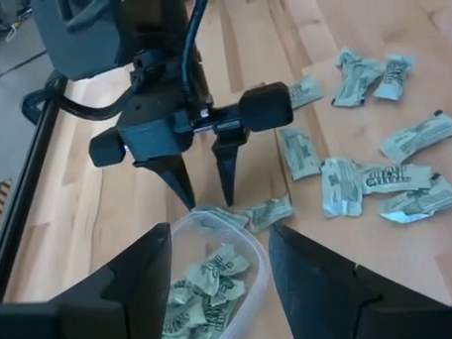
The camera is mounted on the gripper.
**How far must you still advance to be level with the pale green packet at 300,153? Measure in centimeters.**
20.2 cm.

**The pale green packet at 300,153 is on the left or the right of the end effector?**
Right.

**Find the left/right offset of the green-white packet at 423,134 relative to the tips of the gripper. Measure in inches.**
7.1 in to the right.

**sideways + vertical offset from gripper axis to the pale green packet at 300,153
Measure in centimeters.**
9.3 cm to the right, 2.4 cm down.

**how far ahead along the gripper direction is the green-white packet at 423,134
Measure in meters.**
0.166 m.

